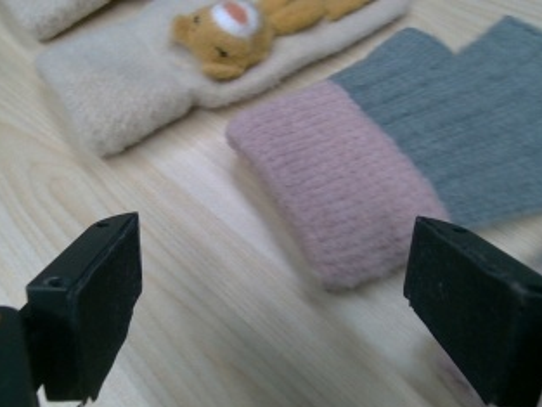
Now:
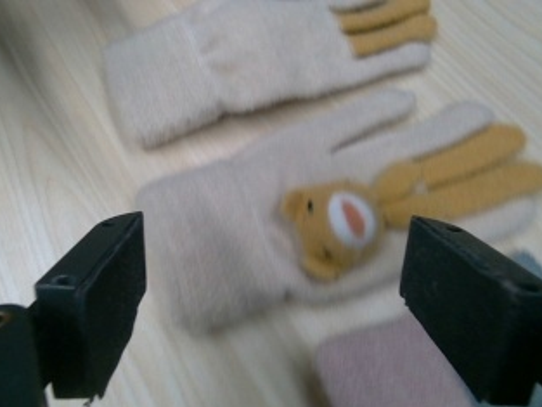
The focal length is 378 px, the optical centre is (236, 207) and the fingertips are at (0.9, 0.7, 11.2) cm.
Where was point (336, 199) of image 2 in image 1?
[218, 4]
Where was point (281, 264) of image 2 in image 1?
[183, 77]
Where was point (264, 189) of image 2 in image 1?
[155, 28]
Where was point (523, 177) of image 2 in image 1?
out of view
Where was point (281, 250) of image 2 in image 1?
[180, 68]
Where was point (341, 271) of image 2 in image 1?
[240, 66]
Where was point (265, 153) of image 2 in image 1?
[153, 8]
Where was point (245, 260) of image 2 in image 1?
[147, 82]
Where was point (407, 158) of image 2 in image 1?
out of view
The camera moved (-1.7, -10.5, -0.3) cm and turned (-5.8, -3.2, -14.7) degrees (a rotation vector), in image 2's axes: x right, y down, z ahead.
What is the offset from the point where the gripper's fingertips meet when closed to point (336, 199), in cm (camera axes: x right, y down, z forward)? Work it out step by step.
Same point in image 1: (218, 4)
Lens distortion: small
With the camera's turn undone = (218, 4) rotated by (5.8, 3.2, 14.7) degrees = (299, -44)
Parallax in y = -44 − 199 = -243 px
Pixels from centre = -44 − 207 = -251 px
Depth = (focal length × move down − pixels from centre × move ahead) / parallax = (378 × (-10.5) − (-251) × (-0.3)) / (-243) = (-3969 − 75.3) / (-243) = -4044.3 / (-243) = 16.6 cm
Right of the camera = (x − centre x) × depth / focal length = (336 − 236) × 16.6 / 378 = 4.4 cm
Down from the camera = (y − centre y) × depth / focal length = (199 − 207) × 16.6 / 378 = -0.4 cm
Offset = (right, down, depth) − fingertips = (4.4, -0.4, 16.6) − (0.9, 0.7, 11.2) = (3.5, -1.1, 5.4) cm
Between the fingers? no
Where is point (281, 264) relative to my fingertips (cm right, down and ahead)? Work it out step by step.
Same point in image 1: (183, 77)
Lens distortion: small
With the camera's turn undone = (183, 77) rotated by (5.8, 3.2, 14.7) degrees = (243, 26)
Parallax in y = 26 − 264 = -238 px
Pixels from centre = 26 − 207 = -181 px
Depth = (focal length × move down − pixels from centre × move ahead) / parallax = (378 × (-10.5) − (-181) × (-0.3)) / (-238) = (-3969 − 54.3) / (-238) = -4023.3 / (-238) = 16.9 cm
Right of the camera = (x − centre x) × depth / focal length = (281 − 236) × 16.9 / 378 = 2.0 cm
Down from the camera = (y − centre y) × depth / focal length = (264 − 207) × 16.9 / 378 = 2.5 cm
Offset = (right, down, depth) − fingertips = (2.0, 2.5, 16.9) − (0.9, 0.7, 11.2) = (1.1, 1.8, 5.7) cm
Between the fingers? no
